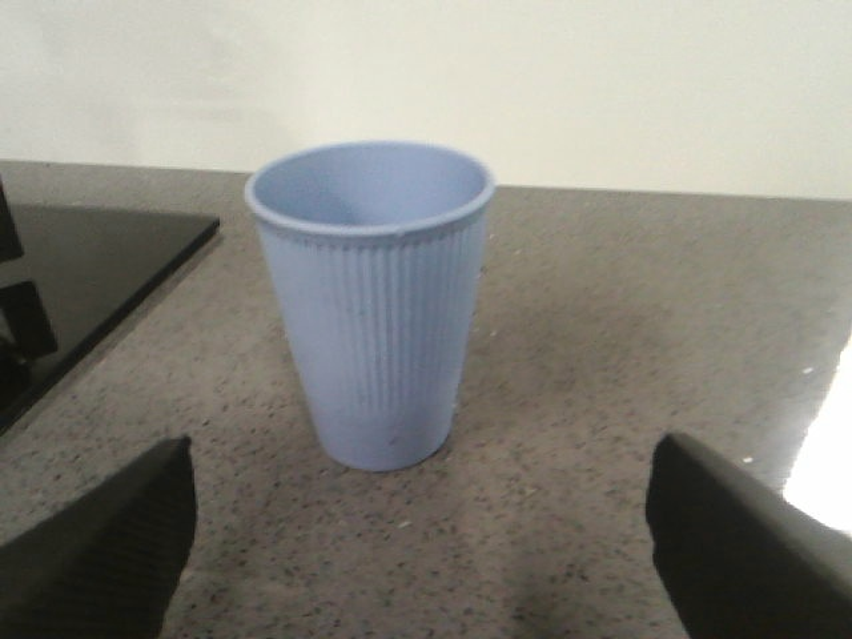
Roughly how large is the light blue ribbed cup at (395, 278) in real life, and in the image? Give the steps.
Physical span ≈ 12.2 cm
Endpoints: (355, 142), (444, 440)
Apparent span = √((444 - 355)² + (440 - 142)²) = 311 px
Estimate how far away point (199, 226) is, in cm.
43.4
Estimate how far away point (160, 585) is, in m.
0.089
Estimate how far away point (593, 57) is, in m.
0.466
